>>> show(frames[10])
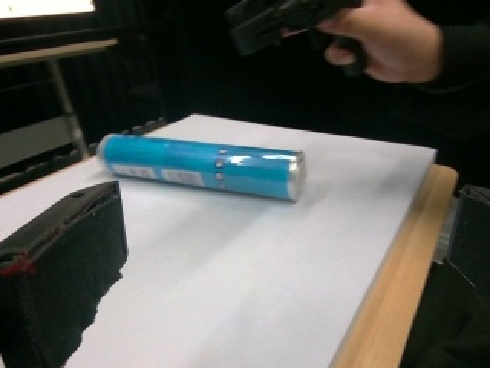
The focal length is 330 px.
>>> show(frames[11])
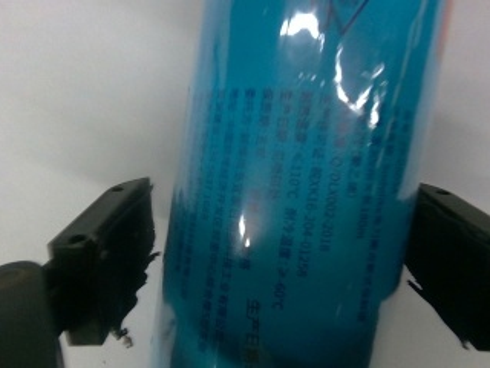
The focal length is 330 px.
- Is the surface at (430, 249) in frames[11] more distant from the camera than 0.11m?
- No
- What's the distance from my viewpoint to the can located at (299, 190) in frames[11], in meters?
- About 0.054m
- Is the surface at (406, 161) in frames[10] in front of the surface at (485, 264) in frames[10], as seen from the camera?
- No
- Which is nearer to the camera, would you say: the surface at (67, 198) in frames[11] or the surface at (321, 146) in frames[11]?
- The surface at (321, 146) in frames[11]
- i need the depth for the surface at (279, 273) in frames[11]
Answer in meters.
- About 0.055m
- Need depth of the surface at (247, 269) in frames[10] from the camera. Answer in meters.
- About 0.315m
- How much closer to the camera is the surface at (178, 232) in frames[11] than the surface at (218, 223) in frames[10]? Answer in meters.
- 0.320m
